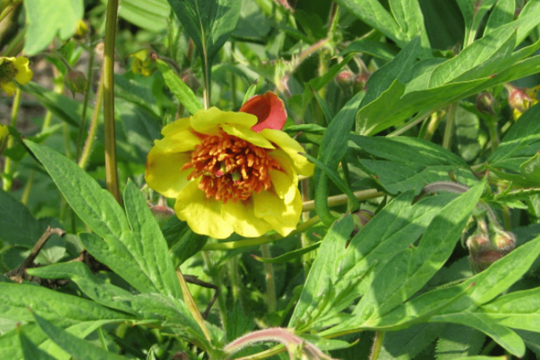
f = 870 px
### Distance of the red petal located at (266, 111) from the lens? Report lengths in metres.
0.347 meters

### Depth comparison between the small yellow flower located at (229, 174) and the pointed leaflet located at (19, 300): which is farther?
the small yellow flower

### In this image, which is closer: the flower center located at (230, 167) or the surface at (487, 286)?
the surface at (487, 286)

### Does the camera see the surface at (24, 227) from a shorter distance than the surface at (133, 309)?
no

